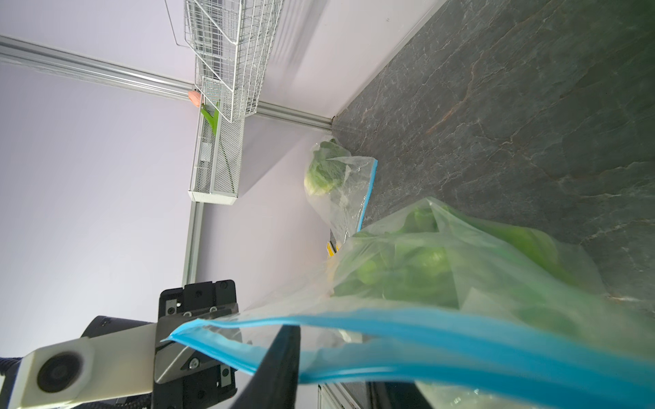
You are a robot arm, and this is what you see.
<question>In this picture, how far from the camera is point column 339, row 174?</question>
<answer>~56.5 centimeters.</answer>
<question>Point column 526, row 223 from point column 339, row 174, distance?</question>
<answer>~37.5 centimeters.</answer>
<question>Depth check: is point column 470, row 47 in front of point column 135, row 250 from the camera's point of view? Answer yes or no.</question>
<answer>Yes.</answer>
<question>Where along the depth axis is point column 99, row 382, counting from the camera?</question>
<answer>~17.3 centimeters.</answer>
